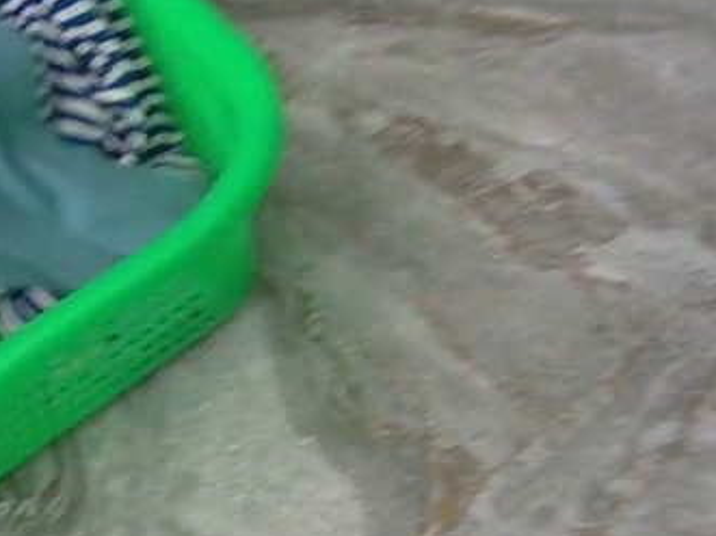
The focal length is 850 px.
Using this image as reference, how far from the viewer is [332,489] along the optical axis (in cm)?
31.1

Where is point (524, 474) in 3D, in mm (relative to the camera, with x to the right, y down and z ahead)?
(59, 73, 301)

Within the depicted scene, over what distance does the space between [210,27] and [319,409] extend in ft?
0.50

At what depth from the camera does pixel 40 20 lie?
35.5cm

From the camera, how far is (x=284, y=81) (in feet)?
1.42

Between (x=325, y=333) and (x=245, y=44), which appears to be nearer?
(x=245, y=44)

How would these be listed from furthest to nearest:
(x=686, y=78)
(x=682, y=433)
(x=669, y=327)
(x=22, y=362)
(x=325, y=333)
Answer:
1. (x=686, y=78)
2. (x=325, y=333)
3. (x=669, y=327)
4. (x=682, y=433)
5. (x=22, y=362)

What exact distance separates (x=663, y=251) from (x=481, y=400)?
95mm

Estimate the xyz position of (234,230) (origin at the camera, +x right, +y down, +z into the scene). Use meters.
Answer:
(-0.041, -0.012, 0.278)

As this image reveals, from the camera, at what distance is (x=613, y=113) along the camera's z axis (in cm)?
38.2

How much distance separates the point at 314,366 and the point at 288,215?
0.261 ft

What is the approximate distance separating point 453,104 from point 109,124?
15.9 cm

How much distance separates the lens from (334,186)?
38.9 cm

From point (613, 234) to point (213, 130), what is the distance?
16.8 centimetres

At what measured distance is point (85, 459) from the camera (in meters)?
0.34

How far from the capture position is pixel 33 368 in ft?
0.86

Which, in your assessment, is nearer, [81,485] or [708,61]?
[81,485]

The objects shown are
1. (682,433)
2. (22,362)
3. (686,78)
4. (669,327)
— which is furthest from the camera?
(686,78)

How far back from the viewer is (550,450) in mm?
304

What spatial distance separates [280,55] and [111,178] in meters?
0.14

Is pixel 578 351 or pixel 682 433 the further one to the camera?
pixel 578 351

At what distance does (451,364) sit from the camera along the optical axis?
0.33m

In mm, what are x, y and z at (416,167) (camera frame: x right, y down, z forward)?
(26, -45, 386)
